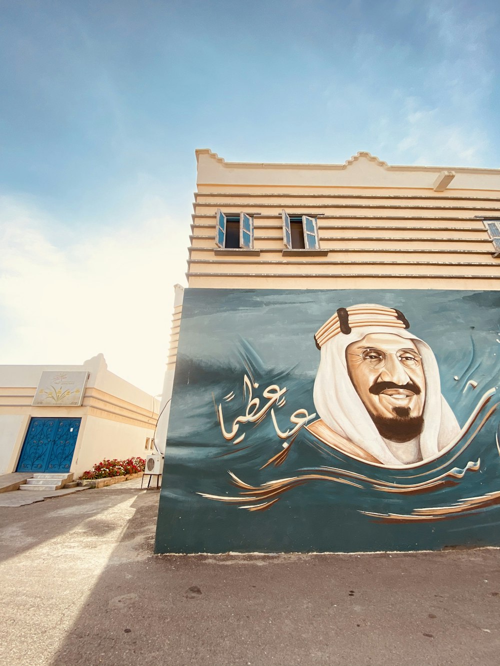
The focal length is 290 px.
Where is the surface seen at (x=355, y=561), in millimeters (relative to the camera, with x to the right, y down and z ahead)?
(1652, 3588, 4578)

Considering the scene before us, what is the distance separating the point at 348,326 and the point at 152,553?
5.45 meters

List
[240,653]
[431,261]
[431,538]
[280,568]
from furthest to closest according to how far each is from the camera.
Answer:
[431,261] → [431,538] → [280,568] → [240,653]

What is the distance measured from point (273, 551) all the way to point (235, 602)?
1614mm

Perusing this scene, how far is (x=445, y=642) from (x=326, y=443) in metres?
2.77

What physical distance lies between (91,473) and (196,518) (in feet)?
33.6

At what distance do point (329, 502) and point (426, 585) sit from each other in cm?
160

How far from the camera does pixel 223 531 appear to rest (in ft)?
15.9

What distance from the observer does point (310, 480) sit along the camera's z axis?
515cm

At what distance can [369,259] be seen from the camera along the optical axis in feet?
22.7

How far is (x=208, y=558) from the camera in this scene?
461 centimetres

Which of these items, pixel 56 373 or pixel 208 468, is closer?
pixel 208 468

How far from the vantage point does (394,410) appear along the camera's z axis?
220 inches

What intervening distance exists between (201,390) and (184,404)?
0.39m

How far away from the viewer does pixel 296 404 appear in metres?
5.54

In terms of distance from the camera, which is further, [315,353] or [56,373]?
[56,373]

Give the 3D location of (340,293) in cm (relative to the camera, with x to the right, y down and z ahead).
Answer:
(199, -87, 644)

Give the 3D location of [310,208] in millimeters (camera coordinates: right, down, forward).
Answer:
(1558, -3219, 7539)

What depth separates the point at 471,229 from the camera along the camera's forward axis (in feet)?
24.4

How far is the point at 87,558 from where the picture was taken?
15.0 feet

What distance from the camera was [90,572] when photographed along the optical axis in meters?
4.08

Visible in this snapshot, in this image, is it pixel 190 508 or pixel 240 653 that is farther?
pixel 190 508

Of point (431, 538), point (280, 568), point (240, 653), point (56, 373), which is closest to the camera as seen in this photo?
point (240, 653)
